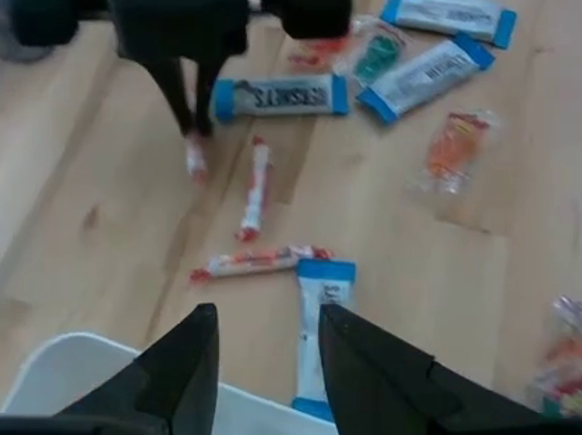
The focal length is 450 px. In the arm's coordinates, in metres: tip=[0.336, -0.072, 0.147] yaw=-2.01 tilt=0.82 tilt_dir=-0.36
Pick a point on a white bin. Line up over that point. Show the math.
White bin: at (83, 371)
Where the gripper would land: (273, 406)
Error right in the picture ~ -0.086 m
Error up in the picture ~ 0.009 m
Picture right, in the arm's axes = (cos(yaw), sin(yaw)) = (cos(-2.01), sin(-2.01)) = (-0.425, -0.905)
Picture up, in the arm's axes = (-sin(yaw), cos(yaw)) = (0.905, -0.425)
Move = error right * picture right + error up * picture up = -0.086 * (-0.425, -0.905) + 0.009 * (0.905, -0.425) = (0.045, 0.074) m
New position = tip + move = (0.336, -0.072) + (0.045, 0.074) = (0.381, 0.002) m
Length of the move = sqrt(0.045**2 + 0.074**2) = 0.087 m
Lined up already (within 0.02 m)? 0.087 >= 0.02, so no
